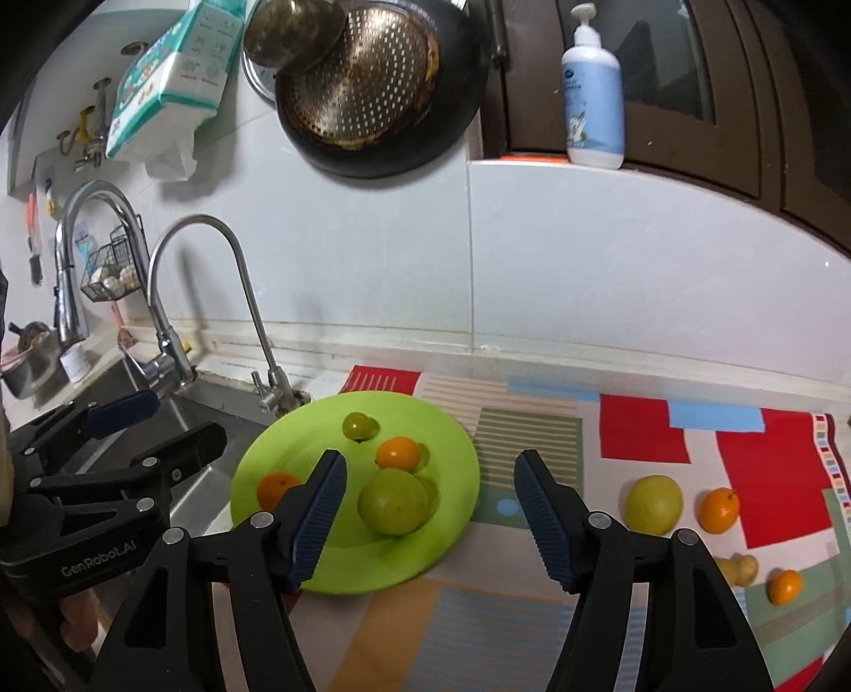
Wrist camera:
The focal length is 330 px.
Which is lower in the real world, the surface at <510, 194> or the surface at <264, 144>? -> surface at <510, 194>
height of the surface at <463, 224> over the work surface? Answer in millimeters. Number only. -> 176
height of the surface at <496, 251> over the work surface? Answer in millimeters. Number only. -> 150
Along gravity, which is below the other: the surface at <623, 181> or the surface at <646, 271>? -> surface at <646, 271>
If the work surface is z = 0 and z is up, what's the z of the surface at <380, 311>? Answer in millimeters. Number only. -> 73
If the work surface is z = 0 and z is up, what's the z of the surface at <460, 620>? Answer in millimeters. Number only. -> 0
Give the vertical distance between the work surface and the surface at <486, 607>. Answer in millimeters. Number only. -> 0
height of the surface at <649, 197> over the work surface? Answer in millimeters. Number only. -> 223
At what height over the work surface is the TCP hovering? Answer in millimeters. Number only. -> 129
